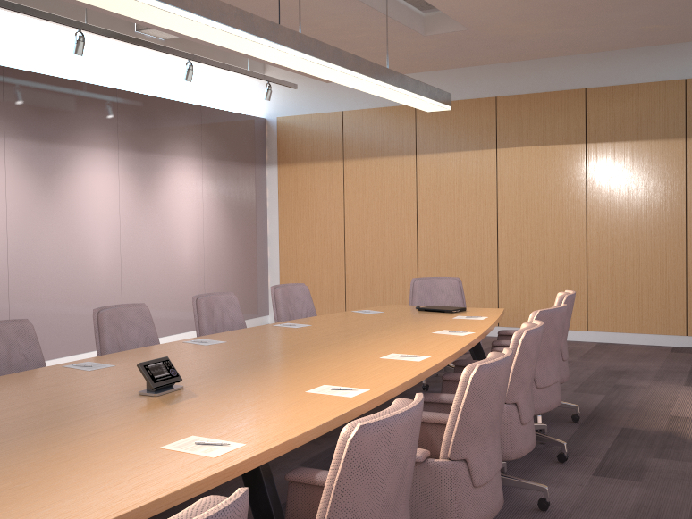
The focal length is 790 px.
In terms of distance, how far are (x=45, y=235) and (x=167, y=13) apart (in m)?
5.15

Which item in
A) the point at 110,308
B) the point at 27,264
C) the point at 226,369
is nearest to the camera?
the point at 226,369

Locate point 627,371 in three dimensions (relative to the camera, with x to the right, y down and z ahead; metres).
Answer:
(2.72, 1.08, 7.81)

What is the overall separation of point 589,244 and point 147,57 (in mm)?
5879

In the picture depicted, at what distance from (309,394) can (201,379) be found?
0.63 m

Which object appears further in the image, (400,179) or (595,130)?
(400,179)

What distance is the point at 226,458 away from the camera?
2466mm

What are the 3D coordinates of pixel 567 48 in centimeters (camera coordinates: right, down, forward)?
(209, -200, 756)

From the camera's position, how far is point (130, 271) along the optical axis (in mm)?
9054

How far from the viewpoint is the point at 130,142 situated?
903 centimetres

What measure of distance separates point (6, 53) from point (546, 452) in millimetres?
6391

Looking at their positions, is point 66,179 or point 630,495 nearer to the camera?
point 630,495

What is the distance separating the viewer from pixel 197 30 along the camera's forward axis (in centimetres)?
370

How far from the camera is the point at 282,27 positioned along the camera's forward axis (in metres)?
4.20

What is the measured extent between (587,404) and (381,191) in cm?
507

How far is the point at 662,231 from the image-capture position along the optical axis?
364 inches

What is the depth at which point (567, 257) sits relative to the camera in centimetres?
975

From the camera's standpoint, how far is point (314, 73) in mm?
4840

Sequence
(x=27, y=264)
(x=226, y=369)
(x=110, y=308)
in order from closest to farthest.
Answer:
1. (x=226, y=369)
2. (x=110, y=308)
3. (x=27, y=264)

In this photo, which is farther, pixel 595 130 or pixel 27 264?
pixel 595 130

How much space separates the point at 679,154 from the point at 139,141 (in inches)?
244

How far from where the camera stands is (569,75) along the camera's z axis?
9.63 meters

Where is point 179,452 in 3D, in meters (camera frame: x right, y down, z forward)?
(-0.54, 0.62, 2.54)
